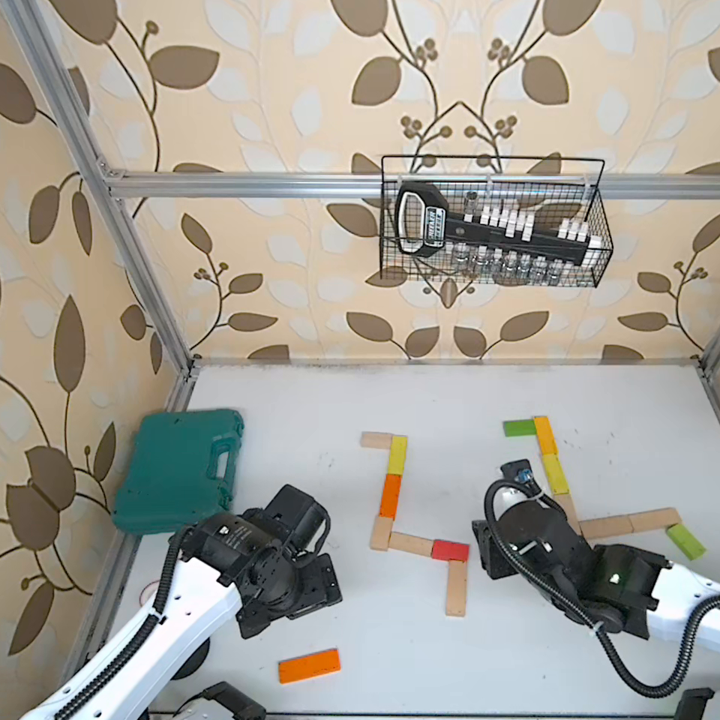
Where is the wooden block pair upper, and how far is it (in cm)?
(404, 542), 94.5 cm
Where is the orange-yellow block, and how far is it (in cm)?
(544, 427), 110.1 cm
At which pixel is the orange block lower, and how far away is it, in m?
(325, 662), 0.830 m
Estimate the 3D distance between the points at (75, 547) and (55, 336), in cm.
33.5
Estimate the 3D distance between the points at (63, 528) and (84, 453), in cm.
12.8
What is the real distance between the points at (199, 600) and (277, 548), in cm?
8.7
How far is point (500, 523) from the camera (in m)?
0.607
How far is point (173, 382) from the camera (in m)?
1.256
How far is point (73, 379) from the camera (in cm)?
90.1
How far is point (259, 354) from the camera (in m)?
1.250
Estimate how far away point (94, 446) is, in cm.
95.0
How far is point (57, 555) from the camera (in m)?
0.849
